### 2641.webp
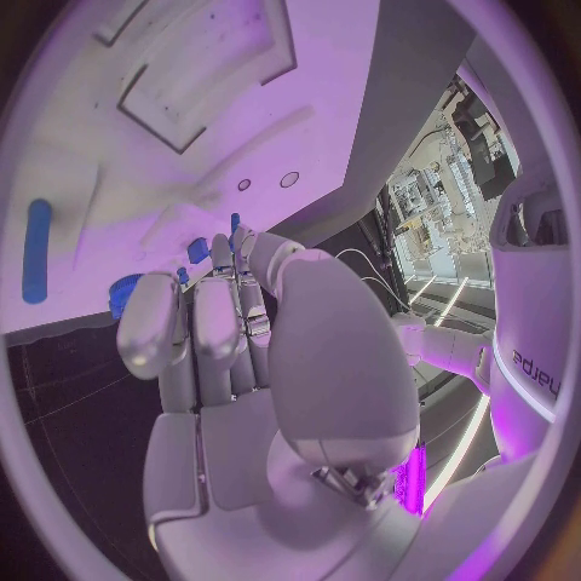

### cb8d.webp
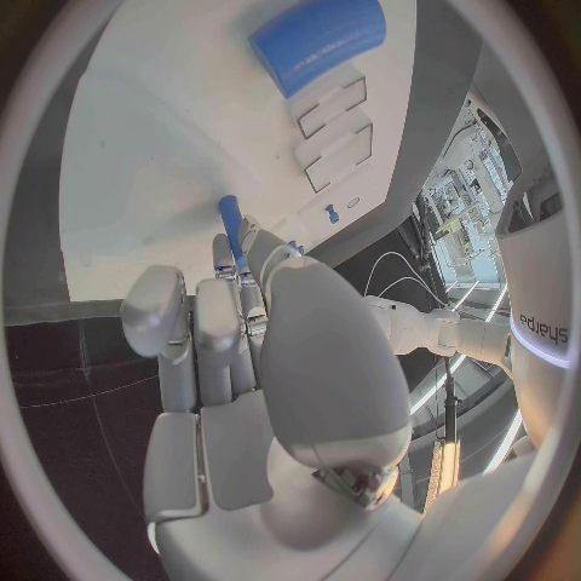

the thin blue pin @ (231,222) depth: 0.117 meters
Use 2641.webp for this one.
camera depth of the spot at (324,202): 0.278 meters
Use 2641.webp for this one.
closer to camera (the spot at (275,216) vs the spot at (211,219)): The spot at (211,219)
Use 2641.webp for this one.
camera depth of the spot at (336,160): 0.168 meters
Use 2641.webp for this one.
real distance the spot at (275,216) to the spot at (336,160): 0.106 meters
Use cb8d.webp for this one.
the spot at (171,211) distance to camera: 0.112 meters
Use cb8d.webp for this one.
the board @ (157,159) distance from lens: 0.073 meters
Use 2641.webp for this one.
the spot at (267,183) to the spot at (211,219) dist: 0.065 meters
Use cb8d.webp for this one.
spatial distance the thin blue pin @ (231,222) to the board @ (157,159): 0.066 meters
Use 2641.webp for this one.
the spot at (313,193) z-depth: 0.220 meters
